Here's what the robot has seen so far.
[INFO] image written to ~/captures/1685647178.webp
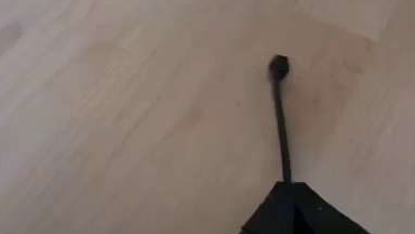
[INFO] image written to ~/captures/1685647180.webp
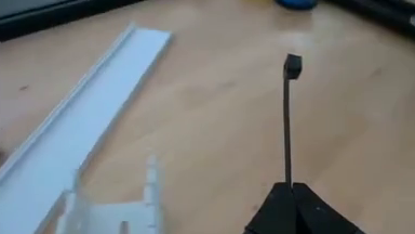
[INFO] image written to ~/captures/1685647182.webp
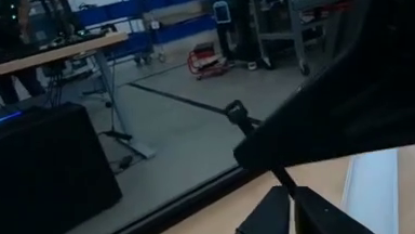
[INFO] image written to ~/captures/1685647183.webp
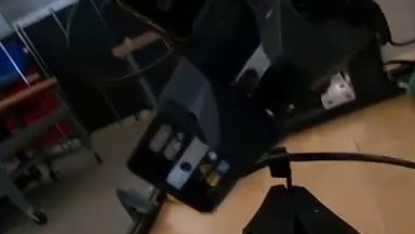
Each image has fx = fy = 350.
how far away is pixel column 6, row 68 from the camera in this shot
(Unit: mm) about 4480 mm
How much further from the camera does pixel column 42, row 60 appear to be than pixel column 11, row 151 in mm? about 1248 mm
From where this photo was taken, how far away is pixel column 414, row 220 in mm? about 275 mm
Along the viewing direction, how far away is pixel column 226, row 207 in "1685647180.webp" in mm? about 249 mm
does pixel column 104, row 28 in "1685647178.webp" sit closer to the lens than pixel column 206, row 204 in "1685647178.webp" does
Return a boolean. false
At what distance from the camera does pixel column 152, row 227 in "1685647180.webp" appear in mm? about 233 mm
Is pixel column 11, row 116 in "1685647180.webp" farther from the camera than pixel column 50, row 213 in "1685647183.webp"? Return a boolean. false
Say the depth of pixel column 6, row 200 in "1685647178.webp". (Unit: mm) about 109 mm
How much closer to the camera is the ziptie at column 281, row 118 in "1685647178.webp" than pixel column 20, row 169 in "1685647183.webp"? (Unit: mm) 3343 mm
